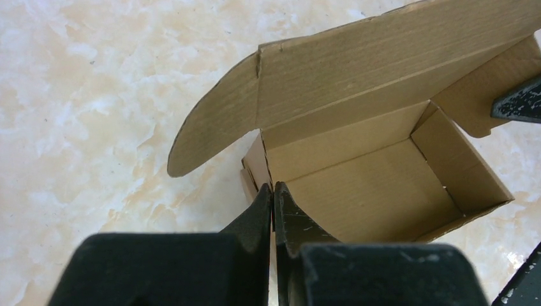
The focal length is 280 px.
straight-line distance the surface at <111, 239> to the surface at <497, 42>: 20.0 cm
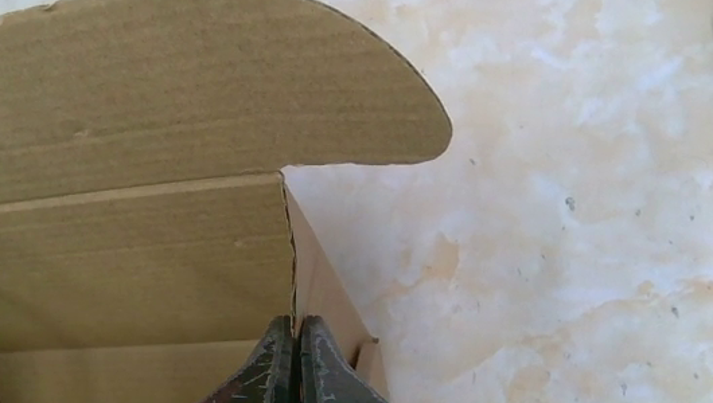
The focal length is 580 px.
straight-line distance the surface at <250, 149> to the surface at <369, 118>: 2.8 cm
